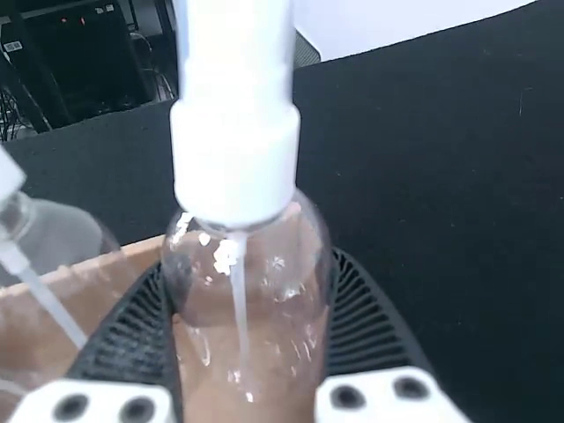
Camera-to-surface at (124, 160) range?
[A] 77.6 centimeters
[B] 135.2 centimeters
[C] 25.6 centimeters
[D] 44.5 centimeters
[C]

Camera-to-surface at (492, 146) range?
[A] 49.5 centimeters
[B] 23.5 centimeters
[B]

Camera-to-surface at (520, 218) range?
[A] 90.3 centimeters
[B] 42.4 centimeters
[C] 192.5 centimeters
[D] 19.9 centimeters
[D]

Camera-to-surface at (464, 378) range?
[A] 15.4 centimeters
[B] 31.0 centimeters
[A]

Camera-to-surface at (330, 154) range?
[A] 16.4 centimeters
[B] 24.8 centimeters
[B]

